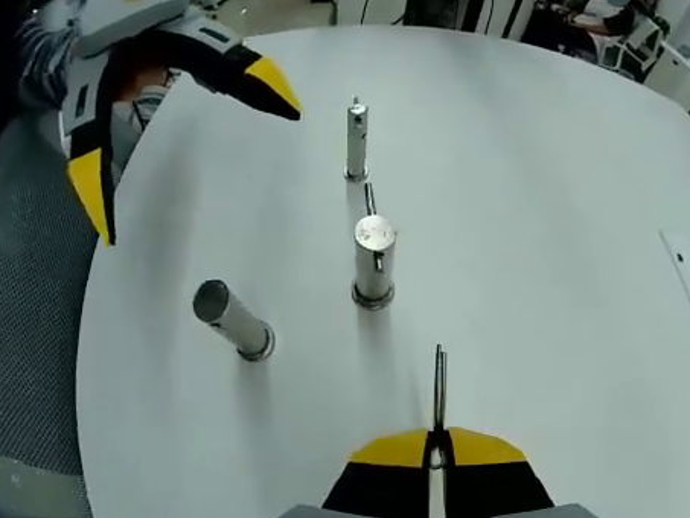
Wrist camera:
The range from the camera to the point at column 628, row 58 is 1.687 metres.
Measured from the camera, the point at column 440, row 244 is 0.217 metres away.
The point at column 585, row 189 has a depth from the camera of 0.247 metres.
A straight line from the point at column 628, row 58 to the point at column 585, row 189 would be 3.291 metres long.
